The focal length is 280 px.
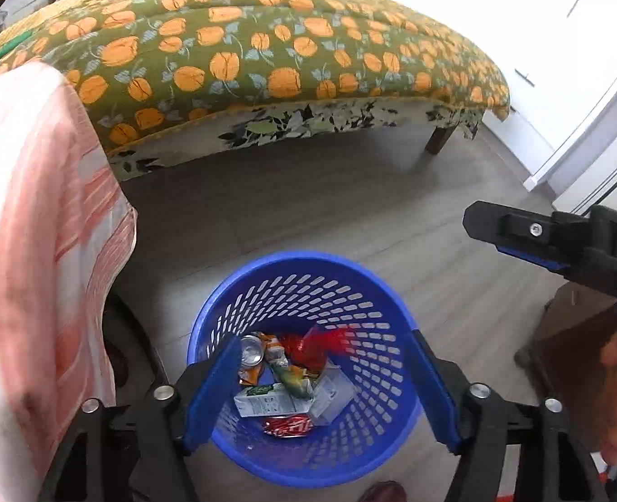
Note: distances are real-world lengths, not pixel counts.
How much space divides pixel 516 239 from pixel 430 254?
665 millimetres

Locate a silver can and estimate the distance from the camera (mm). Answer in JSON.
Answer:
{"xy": [251, 350], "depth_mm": 419}

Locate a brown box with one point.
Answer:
[569, 341]

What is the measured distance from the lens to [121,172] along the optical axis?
0.415 m

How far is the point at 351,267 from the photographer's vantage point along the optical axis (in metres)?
0.322

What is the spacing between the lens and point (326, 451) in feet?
0.935

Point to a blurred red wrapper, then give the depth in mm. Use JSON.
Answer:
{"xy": [331, 341], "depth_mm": 450}

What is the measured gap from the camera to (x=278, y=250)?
2.020 ft

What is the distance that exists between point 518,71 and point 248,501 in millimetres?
2009

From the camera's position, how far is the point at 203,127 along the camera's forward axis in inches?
17.09

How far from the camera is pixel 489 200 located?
3.180 ft

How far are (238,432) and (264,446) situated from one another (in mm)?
54

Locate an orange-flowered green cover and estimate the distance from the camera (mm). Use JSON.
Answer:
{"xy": [255, 60], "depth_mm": 310}

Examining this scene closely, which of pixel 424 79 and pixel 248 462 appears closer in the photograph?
pixel 248 462

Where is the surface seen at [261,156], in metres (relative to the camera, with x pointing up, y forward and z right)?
(0.270, 0.759, -0.136)

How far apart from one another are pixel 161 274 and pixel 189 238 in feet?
0.342

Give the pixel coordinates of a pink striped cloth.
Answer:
(29, 237)

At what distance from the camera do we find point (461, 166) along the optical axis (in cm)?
104.1

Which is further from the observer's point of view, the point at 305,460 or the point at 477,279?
the point at 477,279

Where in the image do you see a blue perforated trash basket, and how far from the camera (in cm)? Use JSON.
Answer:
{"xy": [370, 463], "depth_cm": 20.9}

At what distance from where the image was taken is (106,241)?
0.873ft

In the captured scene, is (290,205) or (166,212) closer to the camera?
(166,212)

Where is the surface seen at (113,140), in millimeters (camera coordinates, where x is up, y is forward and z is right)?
(152, 283, -262)
